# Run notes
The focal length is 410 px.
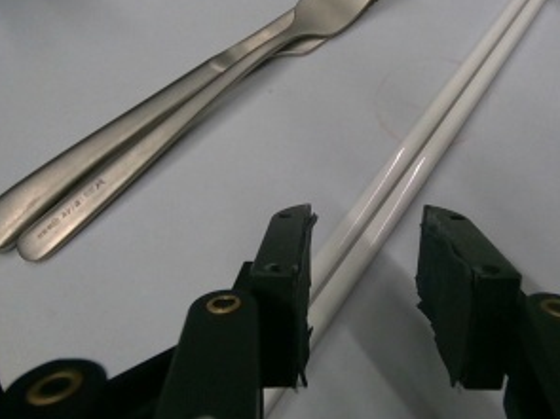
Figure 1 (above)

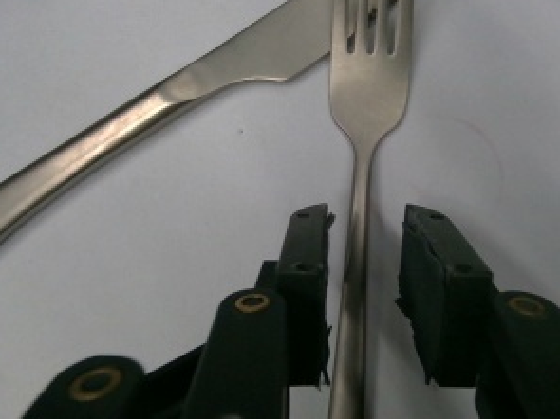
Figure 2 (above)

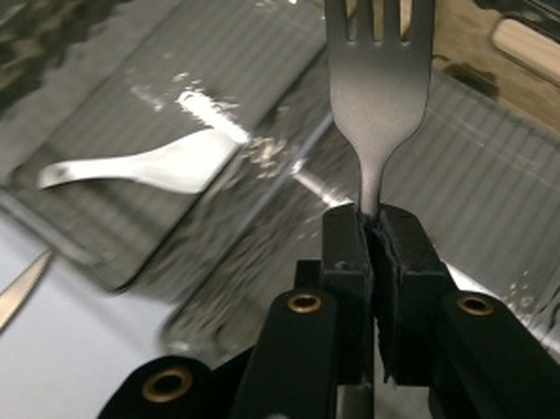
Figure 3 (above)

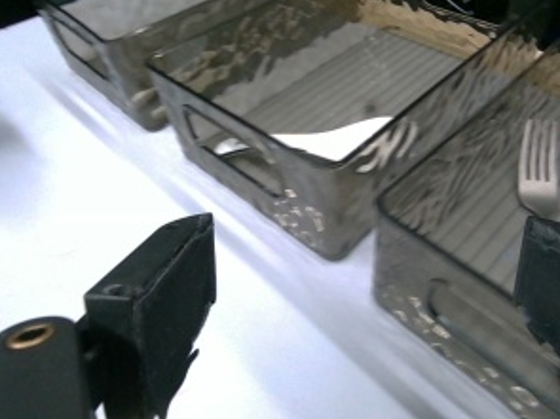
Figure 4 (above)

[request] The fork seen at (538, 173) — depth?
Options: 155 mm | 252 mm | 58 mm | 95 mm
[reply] 252 mm
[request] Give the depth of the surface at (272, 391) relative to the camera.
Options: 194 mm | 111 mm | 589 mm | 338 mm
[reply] 194 mm
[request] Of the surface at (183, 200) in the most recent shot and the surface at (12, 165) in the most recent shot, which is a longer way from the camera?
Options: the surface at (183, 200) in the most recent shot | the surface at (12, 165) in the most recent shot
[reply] the surface at (12, 165) in the most recent shot
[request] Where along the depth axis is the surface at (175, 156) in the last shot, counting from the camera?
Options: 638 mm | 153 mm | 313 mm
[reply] 313 mm
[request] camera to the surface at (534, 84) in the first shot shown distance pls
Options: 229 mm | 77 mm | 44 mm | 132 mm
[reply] 132 mm
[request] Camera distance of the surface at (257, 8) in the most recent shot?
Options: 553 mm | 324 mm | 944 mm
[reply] 324 mm
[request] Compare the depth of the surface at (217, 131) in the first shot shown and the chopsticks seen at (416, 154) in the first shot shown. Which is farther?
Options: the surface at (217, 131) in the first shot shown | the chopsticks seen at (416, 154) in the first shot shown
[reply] the surface at (217, 131) in the first shot shown
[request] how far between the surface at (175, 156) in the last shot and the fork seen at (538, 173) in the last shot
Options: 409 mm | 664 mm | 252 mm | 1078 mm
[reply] 252 mm
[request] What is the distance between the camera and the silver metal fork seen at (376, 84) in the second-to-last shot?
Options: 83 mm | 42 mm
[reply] 83 mm
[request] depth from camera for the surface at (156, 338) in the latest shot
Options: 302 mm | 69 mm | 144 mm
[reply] 69 mm
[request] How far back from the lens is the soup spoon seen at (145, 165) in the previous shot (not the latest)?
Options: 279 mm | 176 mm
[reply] 279 mm
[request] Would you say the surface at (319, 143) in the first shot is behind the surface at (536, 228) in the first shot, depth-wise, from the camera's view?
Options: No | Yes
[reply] Yes
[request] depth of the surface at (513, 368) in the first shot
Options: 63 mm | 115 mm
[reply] 63 mm
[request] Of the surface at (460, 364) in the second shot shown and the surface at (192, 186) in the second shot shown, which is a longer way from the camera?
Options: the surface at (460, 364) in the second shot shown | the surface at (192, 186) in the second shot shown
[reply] the surface at (192, 186) in the second shot shown
